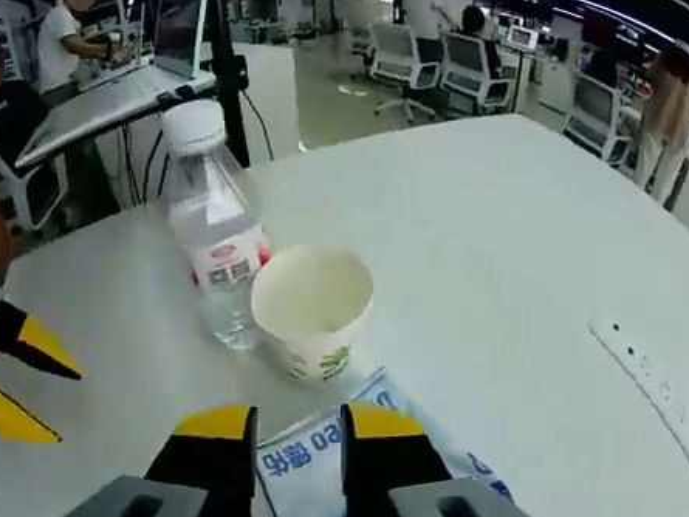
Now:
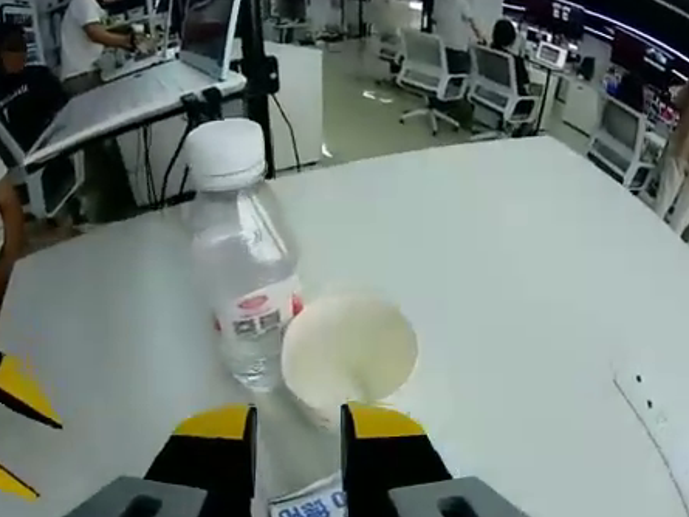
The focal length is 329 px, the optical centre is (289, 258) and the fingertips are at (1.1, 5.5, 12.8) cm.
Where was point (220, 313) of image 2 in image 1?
[196, 263]
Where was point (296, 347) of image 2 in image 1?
[265, 294]
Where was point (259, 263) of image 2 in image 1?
[226, 218]
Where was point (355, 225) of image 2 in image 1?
[324, 200]
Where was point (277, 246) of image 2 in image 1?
[240, 201]
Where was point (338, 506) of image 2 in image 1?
[318, 450]
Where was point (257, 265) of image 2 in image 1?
[225, 220]
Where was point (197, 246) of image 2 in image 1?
[177, 209]
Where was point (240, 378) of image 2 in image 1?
[222, 337]
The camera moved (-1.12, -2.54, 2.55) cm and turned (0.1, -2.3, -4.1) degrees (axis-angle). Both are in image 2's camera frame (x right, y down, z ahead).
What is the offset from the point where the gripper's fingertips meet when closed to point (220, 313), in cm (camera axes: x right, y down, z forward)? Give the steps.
Same point in image 1: (196, 263)
Lens distortion: small
Without the rotation = (196, 263) rotated by (-0.1, 2.3, 4.1) degrees = (210, 257)
Parallax in y = 257 − 313 = -56 px
Pixels from centre = 257 − 258 = -1 px
Depth = (focal length × move down − pixels from centre × move ahead) / parallax = (329 × (-2.54) − (-1) × 2.55) / (-56) = (-835.66 − (-2.55)) / (-56) = -833.11 / (-56) = 14.9 cm
Right of the camera = (x − centre x) × depth / focal length = (220 − 289) × 14.9 / 329 = -3.1 cm
Down from the camera = (y − centre y) × depth / focal length = (313 − 258) × 14.9 / 329 = 2.5 cm
From the fingertips = (right, down, depth) − fingertips = (-3.1, 2.5, 14.9) − (1.1, 5.5, 12.8) = (-4.2, -3.0, 2.1) cm
Between the fingers? no
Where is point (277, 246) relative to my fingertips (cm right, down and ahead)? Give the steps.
Same point in image 1: (240, 201)
Lens distortion: small
Without the rotation = (240, 201) rotated by (-0.1, 2.3, 4.1) degrees = (258, 199)
Parallax in y = 199 − 246 = -47 px
Pixels from centre = 199 − 258 = -59 px
Depth = (focal length × move down − pixels from centre × move ahead) / parallax = (329 × (-2.54) − (-59) × 2.55) / (-47) = (-835.66 − (-150.45)) / (-47) = -685.21 / (-47) = 14.6 cm
Right of the camera = (x − centre x) × depth / focal length = (277 − 289) × 14.6 / 329 = -0.5 cm
Down from the camera = (y − centre y) × depth / focal length = (246 − 258) × 14.6 / 329 = -0.5 cm
From the fingertips = (right, down, depth) − fingertips = (-0.5, -0.5, 14.6) − (1.1, 5.5, 12.8) = (-1.6, -6.0, 1.8) cm
Between the fingers? no
